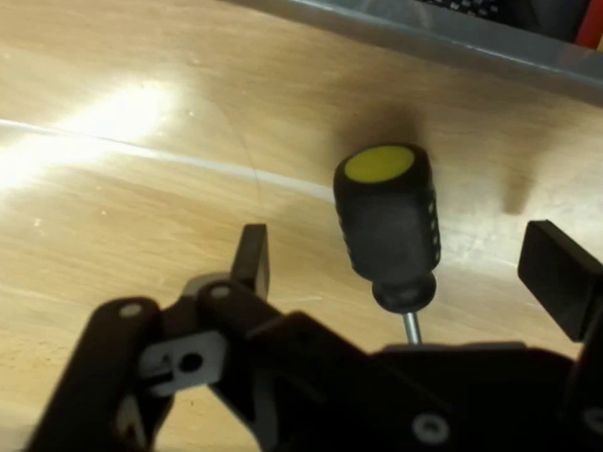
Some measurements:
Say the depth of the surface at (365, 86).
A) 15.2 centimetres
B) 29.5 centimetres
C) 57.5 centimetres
A)
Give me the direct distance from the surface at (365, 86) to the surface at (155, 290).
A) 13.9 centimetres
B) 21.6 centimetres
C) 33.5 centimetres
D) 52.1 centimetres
A)
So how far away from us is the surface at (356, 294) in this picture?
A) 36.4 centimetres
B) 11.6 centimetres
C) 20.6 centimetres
C)
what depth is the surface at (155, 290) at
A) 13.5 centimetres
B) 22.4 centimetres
B)
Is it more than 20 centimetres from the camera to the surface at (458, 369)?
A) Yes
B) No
B)
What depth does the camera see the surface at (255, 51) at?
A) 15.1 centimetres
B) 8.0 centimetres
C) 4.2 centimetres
A)
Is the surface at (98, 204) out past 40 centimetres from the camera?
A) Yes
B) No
B)
